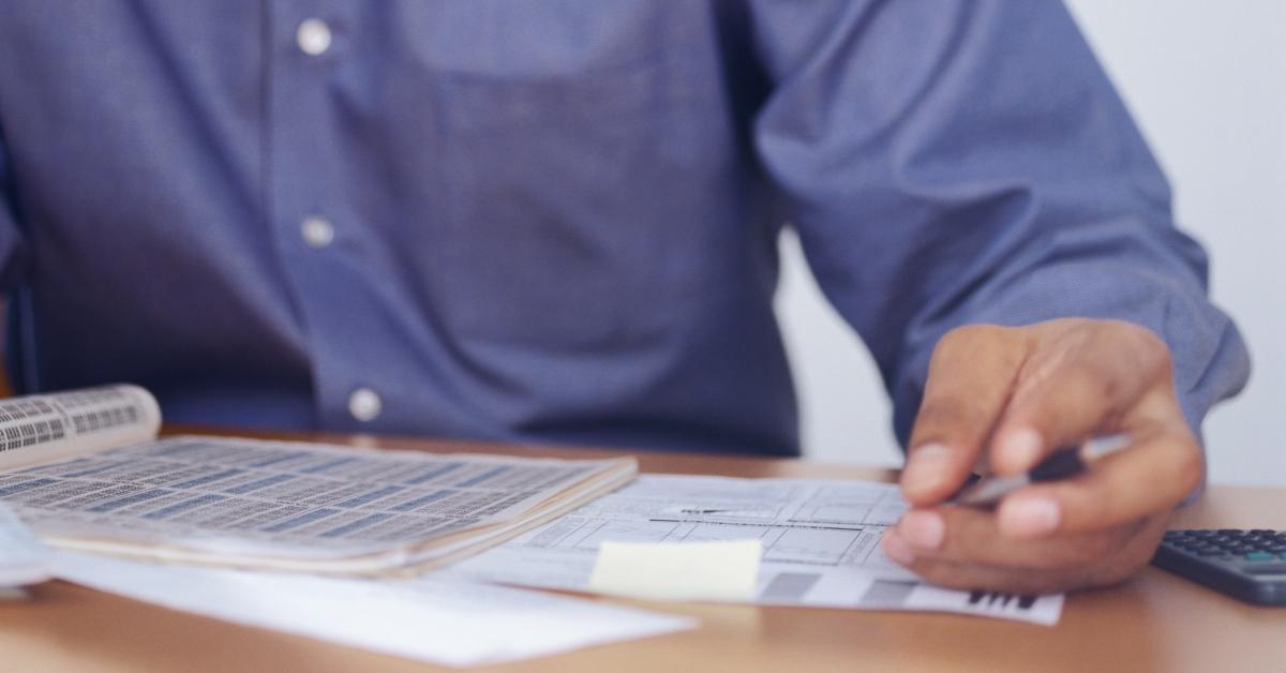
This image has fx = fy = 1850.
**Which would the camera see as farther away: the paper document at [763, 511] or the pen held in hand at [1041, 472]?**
the paper document

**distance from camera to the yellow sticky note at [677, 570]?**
58.4 cm

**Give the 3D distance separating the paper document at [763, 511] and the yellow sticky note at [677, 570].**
10.5 cm

